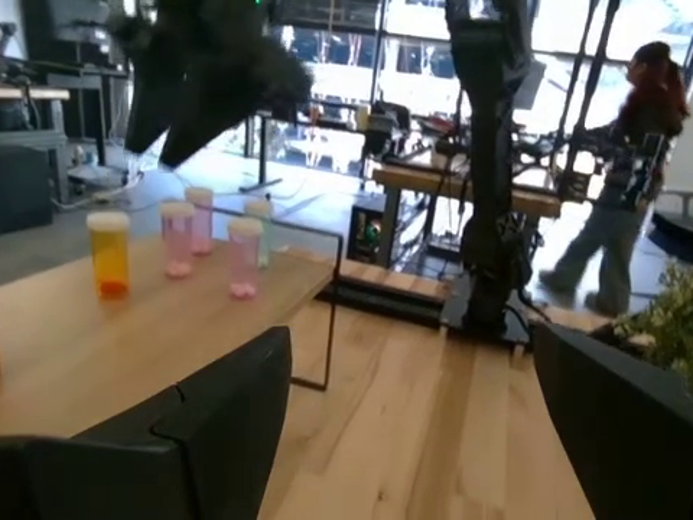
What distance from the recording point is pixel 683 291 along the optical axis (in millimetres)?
456

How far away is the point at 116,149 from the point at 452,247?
3.040 metres

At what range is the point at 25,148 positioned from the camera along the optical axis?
311.2 cm

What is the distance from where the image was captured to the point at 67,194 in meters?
3.586

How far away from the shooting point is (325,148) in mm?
4603

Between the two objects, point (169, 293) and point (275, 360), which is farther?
point (169, 293)

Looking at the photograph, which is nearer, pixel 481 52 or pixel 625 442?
pixel 625 442

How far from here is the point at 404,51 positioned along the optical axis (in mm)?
4094

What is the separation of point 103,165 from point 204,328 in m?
4.267

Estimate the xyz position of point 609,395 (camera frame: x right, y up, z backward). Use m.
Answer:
(0.044, -0.022, -0.075)

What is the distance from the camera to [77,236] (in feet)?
10.342

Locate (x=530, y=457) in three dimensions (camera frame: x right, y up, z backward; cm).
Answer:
(18.3, -19.6, -45.1)

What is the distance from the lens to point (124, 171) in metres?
4.131

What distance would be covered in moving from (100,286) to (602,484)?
36.0cm

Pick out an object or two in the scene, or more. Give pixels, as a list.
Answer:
- person (625, 159)

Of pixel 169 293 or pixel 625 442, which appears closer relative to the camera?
pixel 625 442

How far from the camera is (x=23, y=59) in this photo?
3652 mm

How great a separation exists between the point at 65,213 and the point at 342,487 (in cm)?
376.9
